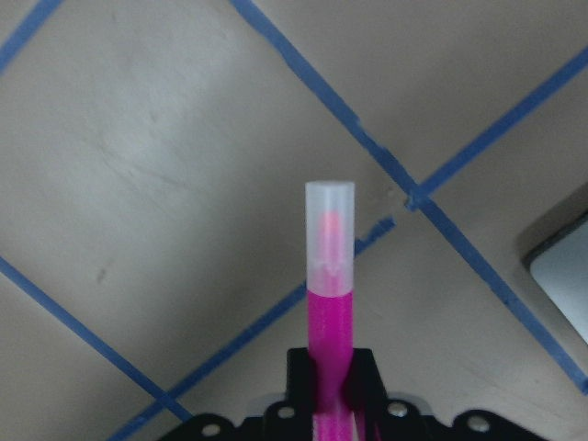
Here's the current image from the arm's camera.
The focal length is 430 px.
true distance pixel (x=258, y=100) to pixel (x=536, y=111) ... 6.6 inches.
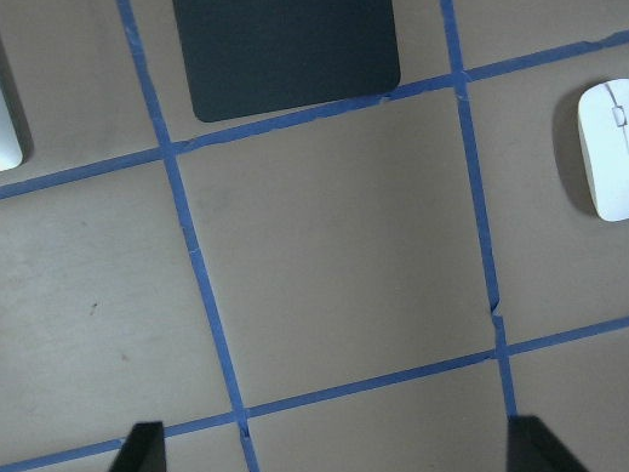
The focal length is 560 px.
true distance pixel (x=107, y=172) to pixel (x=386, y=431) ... 13.1 inches.
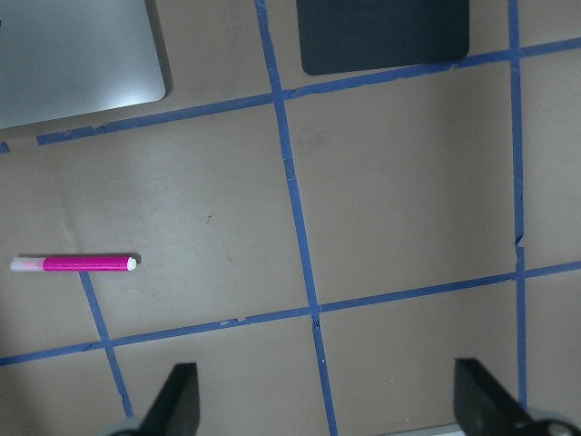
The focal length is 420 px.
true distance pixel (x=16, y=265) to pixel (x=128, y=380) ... 7.3 inches.
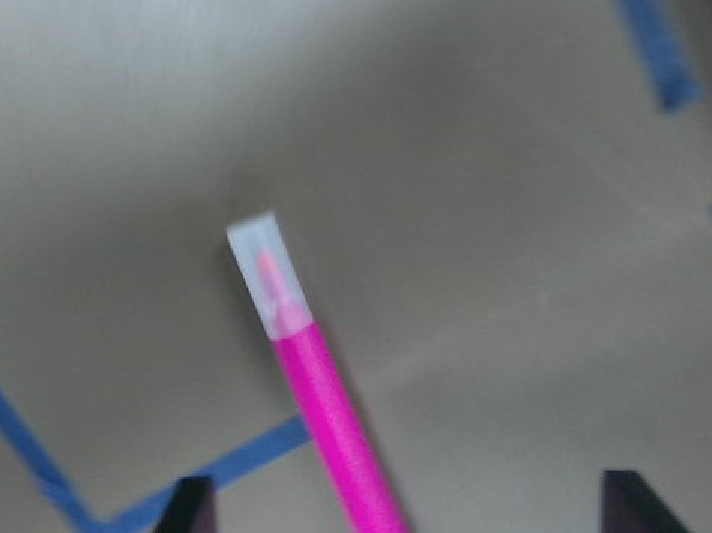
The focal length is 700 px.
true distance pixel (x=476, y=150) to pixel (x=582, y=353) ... 2.8 inches.
